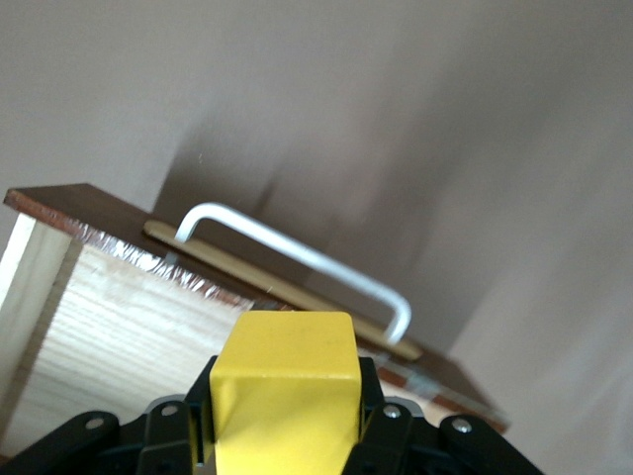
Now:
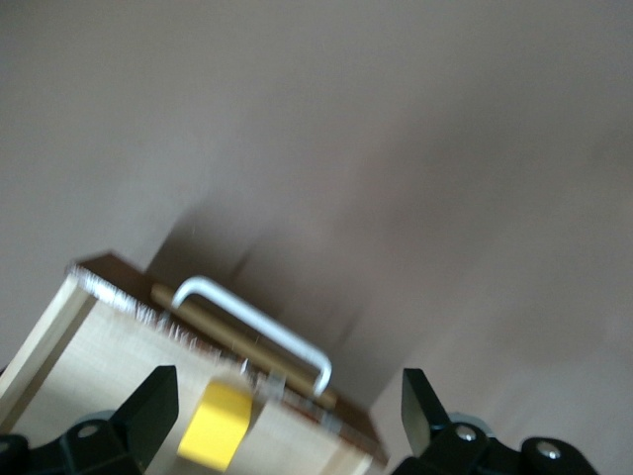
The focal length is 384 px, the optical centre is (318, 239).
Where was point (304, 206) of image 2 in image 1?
[340, 106]
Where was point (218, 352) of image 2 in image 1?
[249, 304]
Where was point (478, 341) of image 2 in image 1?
[578, 263]
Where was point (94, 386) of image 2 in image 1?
[99, 361]
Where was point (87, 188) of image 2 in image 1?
[59, 116]
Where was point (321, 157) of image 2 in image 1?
[357, 35]
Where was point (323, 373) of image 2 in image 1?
[400, 316]
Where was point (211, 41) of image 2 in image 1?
out of view
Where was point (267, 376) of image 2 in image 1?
hidden
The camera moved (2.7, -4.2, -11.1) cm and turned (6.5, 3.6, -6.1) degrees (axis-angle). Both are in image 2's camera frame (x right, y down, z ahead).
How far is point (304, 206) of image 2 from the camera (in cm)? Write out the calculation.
Same point in image 1: (340, 106)
Lens distortion: small
With the camera's turn undone = (340, 106) rotated by (-6.5, -3.6, 6.1) degrees = (327, 155)
Parallax in y = 155 - 206 = -51 px
Pixels from centre = 155 - 239 = -84 px
Depth = (focal length * move down - pixels from centre * move ahead) / parallax = (384 * (-4.2) - (-84) * (-11.1)) / (-51) = (-1612.8 - 932.4) / (-51) = -2545.2 / (-51) = 49.9 cm
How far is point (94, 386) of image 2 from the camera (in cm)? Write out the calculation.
Same point in image 1: (99, 361)
Lens distortion: small
With the camera's turn undone = (99, 361) rotated by (-6.5, -3.6, 6.1) degrees = (40, 389)
Parallax in x = 40 - 94 = -54 px
Pixels from centre = 40 - 318 = -278 px
Depth = (focal length * move right - pixels from centre * move ahead) / parallax = (384 * 2.7 - (-278) * (-11.1)) / (-54) = (1036.8 - 3085.8) / (-54) = -2049 / (-54) = 37.9 cm
